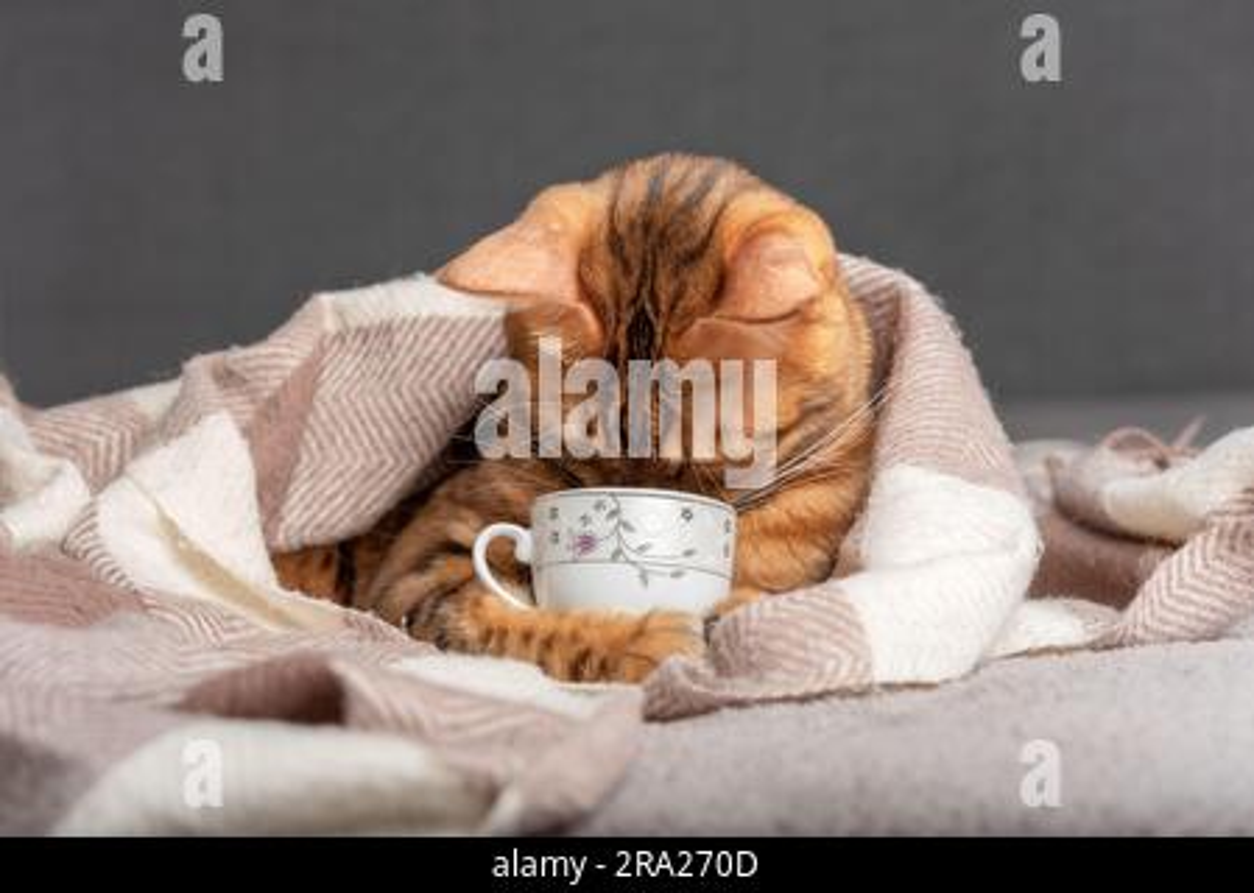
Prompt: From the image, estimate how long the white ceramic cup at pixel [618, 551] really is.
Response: 10.1 centimetres, roughly.

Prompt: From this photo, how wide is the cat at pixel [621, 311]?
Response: Probably around 21.0 centimetres.

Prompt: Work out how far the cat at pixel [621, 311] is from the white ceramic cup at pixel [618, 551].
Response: I get 14.7 centimetres.

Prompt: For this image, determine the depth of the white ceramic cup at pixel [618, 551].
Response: That's 99.9 centimetres.

